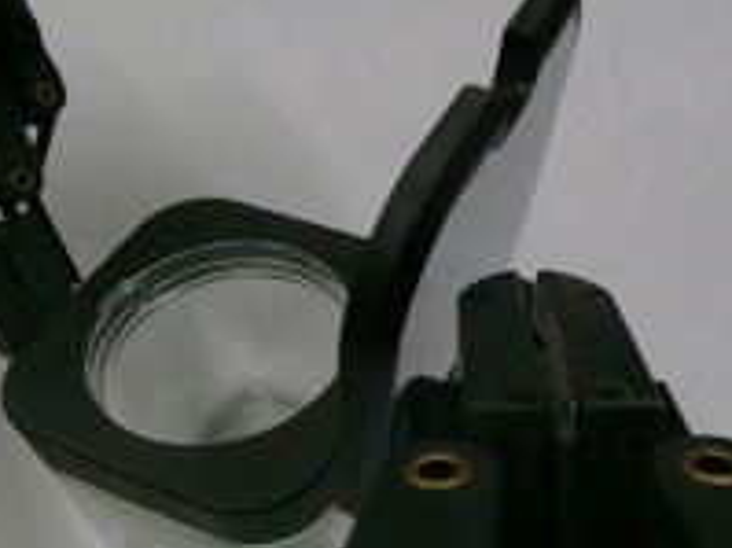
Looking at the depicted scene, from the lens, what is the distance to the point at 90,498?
0.18 metres

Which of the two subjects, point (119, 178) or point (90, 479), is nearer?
point (90, 479)

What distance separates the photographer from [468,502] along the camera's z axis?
0.07m

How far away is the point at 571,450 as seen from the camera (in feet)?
0.24

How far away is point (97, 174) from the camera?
34.2 centimetres

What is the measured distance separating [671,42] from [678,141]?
0.248 ft

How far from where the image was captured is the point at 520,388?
0.08 m

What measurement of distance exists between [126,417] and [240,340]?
4.3cm

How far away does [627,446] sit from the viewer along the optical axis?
7.3cm

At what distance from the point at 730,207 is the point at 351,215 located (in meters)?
0.15

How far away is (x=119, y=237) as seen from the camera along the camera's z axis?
0.32 metres

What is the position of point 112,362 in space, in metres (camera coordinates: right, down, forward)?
(-0.056, 0.020, 0.186)

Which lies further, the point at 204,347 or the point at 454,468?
the point at 204,347

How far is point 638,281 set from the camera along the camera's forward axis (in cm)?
27.9

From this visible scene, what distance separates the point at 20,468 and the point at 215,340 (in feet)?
0.27

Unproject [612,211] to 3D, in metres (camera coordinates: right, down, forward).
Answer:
(0.097, -0.024, 0.304)

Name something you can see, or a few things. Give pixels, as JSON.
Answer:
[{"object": "black hinged lid", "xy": [457, 229]}]

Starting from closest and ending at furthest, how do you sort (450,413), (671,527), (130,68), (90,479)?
(671,527) → (450,413) → (90,479) → (130,68)
